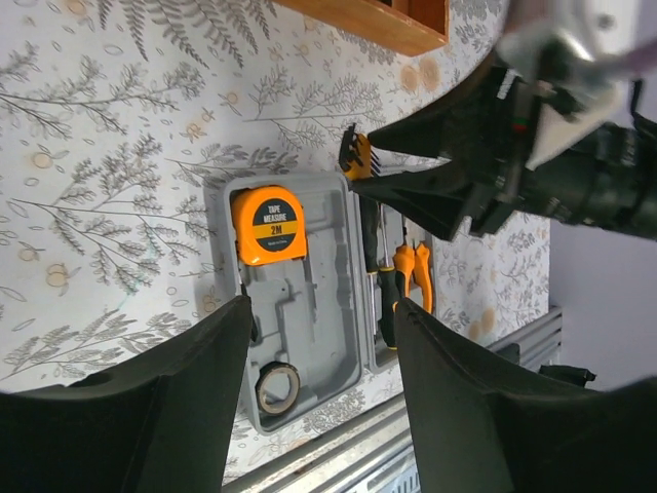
Verify: TCP axis passes within 50 mm of the tape measure at <268, 213>. True or false?
=> False
Give the lateral move that would center the gripper on the tool case at <315, 326>.
=> Estimate: 9 mm to the left.
find the forward offset of the tool case at <315, 326> from the fingertips along the gripper's axis
=> 92 mm or so.
From the tips of the fingers, how far forward along the approach axis is the tape measure at <268, 213>?
=> 132 mm more.
